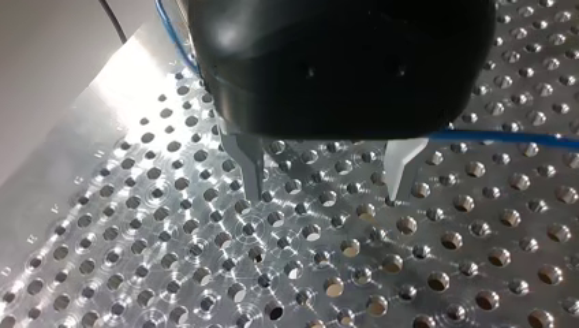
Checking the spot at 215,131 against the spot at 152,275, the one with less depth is the spot at 152,275.
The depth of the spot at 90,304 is 7.6 in.
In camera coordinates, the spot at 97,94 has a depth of 10.6 in.
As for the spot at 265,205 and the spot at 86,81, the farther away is the spot at 86,81.
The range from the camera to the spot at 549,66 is 8.6 in.
